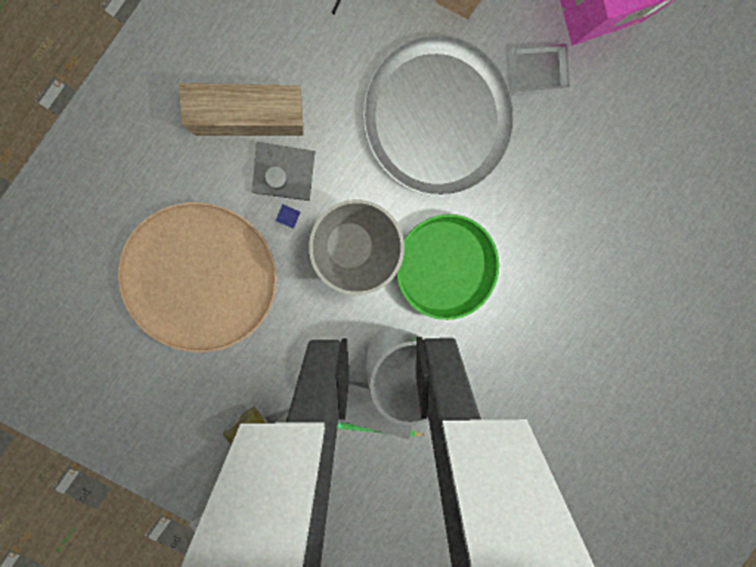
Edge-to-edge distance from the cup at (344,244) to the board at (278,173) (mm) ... 35
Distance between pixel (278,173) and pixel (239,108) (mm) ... 73
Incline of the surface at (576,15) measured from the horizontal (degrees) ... 90
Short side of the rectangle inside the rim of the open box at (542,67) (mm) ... 45
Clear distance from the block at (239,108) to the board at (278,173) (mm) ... 9
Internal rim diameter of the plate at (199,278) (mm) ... 164
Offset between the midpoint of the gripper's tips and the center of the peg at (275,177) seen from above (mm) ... 128
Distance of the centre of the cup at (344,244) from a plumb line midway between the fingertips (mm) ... 39
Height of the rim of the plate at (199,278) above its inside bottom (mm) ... 13
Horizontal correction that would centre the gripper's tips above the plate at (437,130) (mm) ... 222
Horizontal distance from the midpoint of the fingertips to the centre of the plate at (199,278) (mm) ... 154
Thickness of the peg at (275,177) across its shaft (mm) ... 22
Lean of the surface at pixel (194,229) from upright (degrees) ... 90
